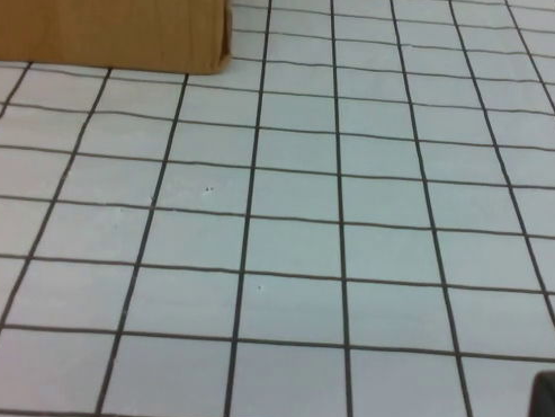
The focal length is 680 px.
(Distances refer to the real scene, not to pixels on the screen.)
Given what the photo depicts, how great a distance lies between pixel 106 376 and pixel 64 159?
0.142 m

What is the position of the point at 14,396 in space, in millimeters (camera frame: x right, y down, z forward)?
(-99, 71, 260)

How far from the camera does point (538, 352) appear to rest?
0.291m

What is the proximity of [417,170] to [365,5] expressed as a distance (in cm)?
20.5

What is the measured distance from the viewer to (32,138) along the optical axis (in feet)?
1.244

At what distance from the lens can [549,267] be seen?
33.1 cm

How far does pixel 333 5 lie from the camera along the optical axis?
1.749 feet

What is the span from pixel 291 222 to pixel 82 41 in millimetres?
179

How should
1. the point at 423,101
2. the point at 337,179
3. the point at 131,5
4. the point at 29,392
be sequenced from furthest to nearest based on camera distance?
1. the point at 423,101
2. the point at 131,5
3. the point at 337,179
4. the point at 29,392

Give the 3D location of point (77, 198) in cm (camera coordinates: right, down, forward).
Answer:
(-9.9, -0.5, 34.5)

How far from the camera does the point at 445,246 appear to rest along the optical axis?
0.338 meters

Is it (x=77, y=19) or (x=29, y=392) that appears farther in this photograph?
(x=77, y=19)

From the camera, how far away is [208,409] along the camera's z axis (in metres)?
0.260

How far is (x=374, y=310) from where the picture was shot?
303 mm

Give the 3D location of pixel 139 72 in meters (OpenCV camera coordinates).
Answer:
(-0.086, -0.085, 0.437)

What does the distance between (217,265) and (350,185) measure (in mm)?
93

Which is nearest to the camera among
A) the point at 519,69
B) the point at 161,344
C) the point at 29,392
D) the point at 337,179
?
the point at 29,392

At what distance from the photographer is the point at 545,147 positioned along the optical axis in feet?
1.344

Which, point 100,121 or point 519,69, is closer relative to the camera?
point 100,121

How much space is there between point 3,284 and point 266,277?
113mm

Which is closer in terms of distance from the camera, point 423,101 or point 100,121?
point 100,121

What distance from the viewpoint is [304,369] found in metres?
0.277

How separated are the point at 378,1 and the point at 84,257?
1.106ft
